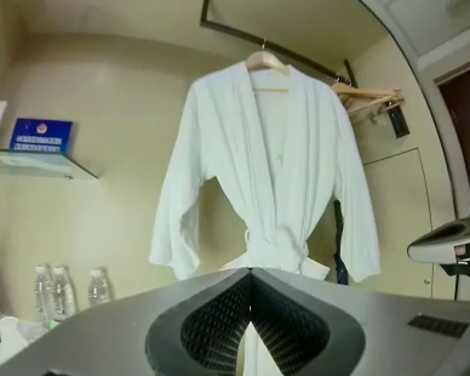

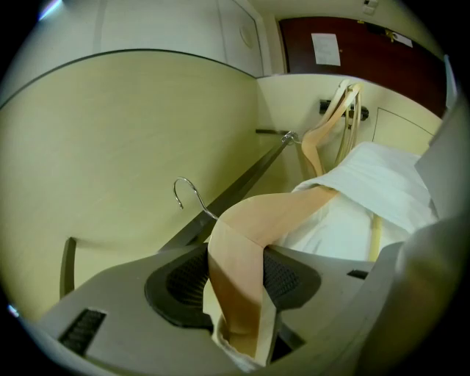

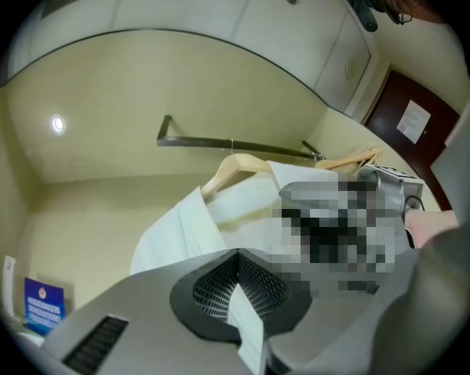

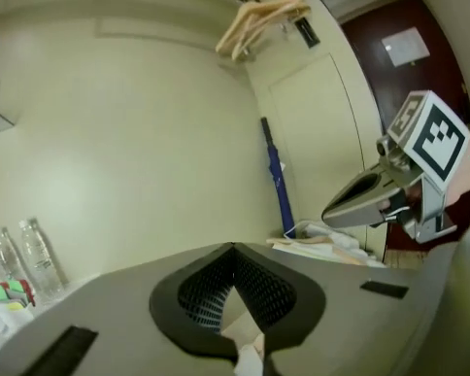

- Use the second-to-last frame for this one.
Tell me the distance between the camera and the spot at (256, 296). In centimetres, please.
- 7.1 centimeters
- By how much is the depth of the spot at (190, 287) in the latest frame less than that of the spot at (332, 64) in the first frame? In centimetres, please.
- 75.0 centimeters
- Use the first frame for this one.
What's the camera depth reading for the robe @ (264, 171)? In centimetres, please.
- 44.2 centimeters
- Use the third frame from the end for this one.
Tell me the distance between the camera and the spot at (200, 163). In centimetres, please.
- 32.1 centimeters
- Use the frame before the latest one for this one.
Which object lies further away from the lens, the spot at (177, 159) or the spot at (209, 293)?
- the spot at (177, 159)
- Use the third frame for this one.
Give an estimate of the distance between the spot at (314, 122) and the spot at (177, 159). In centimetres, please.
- 82.8 centimeters
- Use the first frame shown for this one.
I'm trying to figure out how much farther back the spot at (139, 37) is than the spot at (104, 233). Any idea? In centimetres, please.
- 12.9 centimeters
